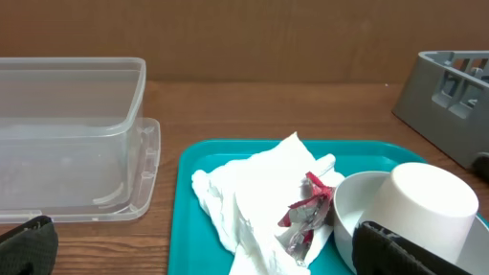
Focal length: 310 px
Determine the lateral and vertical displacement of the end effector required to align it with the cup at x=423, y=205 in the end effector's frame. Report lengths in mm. Right 151 millimetres, down 74 millimetres.
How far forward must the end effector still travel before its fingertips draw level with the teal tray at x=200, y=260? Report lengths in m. Roughly 0.118 metres.
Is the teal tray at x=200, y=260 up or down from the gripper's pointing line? Down.
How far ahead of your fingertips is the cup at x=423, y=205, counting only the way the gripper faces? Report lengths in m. Roughly 0.098 metres.
